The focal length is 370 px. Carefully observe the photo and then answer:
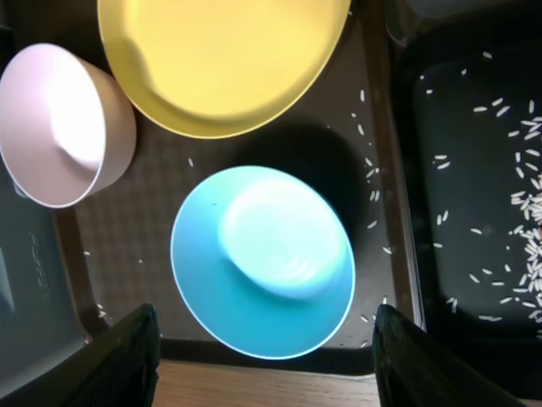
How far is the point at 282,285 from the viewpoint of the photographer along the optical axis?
262 mm

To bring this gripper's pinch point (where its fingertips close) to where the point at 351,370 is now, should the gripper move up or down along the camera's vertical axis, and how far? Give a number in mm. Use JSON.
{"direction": "down", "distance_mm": 78}

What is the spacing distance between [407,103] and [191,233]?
159mm

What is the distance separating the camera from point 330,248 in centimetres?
24.3

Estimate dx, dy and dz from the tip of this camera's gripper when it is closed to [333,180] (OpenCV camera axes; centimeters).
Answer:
(4.3, -5.0, 14.5)

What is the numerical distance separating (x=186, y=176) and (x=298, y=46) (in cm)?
12.4

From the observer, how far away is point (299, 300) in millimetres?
256

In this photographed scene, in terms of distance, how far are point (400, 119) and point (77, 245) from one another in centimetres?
29.6

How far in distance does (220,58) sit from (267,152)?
0.073m

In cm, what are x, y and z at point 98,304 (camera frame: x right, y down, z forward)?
(-16.2, 9.5, 34.0)

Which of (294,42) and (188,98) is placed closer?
(294,42)

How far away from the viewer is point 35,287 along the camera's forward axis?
1.047 feet

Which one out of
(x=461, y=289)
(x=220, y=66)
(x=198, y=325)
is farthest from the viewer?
(x=198, y=325)

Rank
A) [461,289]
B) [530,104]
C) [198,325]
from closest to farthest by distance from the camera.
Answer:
[530,104], [461,289], [198,325]

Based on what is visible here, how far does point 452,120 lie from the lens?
0.210 metres

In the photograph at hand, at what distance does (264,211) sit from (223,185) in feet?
0.119

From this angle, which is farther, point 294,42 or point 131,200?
point 131,200

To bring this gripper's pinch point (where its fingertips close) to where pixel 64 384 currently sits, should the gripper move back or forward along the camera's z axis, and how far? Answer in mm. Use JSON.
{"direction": "back", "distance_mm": 34}

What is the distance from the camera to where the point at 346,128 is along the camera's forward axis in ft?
0.759

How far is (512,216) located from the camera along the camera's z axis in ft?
0.679

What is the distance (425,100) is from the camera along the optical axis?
0.213 metres

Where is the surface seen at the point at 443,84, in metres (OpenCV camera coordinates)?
(0.097, -0.068, 0.209)

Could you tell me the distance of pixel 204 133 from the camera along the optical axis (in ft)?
0.825

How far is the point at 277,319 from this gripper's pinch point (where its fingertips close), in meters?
0.162

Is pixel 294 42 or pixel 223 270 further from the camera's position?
pixel 223 270

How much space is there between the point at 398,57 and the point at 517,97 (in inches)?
2.62

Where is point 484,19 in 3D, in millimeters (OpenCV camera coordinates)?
(112, -96, 192)
